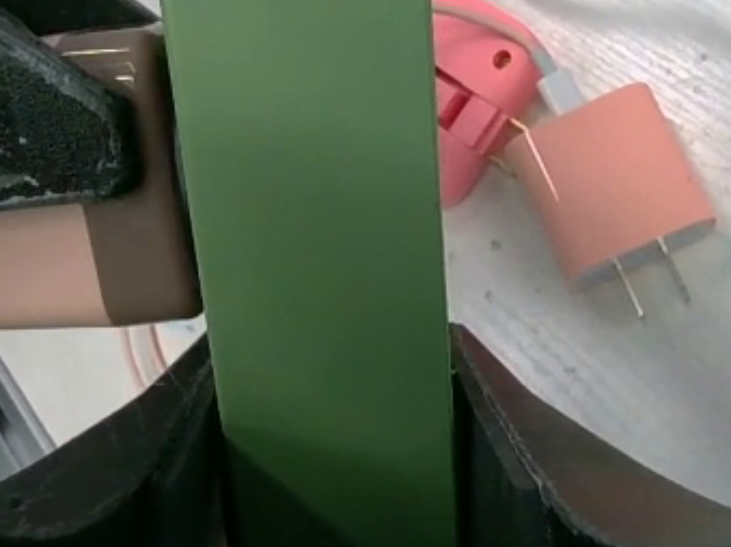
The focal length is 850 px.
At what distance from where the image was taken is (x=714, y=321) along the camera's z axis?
0.759 ft

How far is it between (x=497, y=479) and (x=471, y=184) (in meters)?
0.184

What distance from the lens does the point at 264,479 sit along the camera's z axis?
104mm

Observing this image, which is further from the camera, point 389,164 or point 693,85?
point 693,85

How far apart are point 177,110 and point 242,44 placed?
1.1cm

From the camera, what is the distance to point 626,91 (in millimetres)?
223

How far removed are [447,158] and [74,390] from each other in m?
0.194

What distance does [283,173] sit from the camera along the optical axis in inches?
3.66

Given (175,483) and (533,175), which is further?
(533,175)

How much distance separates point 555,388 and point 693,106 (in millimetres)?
90

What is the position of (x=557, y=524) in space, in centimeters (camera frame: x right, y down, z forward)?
(1.5, 1.9, 6.5)

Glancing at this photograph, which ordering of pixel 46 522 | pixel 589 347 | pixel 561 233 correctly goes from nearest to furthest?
1. pixel 46 522
2. pixel 561 233
3. pixel 589 347

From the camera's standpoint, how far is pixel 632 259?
0.800 ft

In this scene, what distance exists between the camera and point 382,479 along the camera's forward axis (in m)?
0.105

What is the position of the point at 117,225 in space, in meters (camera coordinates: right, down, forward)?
(-0.032, -0.006, 0.110)

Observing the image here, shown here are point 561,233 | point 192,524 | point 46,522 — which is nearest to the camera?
point 46,522

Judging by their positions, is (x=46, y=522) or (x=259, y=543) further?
(x=259, y=543)

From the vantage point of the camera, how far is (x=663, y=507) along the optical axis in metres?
0.073

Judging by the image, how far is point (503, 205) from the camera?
265 millimetres

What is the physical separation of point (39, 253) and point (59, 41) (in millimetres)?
28

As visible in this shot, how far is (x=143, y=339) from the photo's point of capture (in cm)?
33.7

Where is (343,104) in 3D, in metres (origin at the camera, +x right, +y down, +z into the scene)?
(-0.002, -0.018, 0.090)
